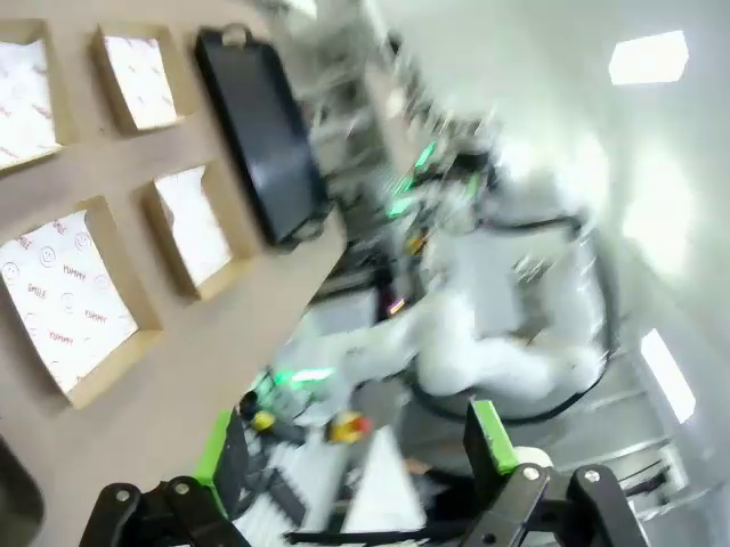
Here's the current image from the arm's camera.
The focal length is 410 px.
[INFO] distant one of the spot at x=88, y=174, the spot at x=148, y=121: spot at x=148, y=121
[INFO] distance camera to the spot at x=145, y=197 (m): 0.402
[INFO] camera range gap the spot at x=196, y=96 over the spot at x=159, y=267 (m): 0.115
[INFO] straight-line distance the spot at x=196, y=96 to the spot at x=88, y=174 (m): 0.252
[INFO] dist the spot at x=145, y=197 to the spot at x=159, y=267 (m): 0.079
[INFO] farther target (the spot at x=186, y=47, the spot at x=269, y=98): spot at x=269, y=98
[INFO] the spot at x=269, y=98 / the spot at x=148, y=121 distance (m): 0.360
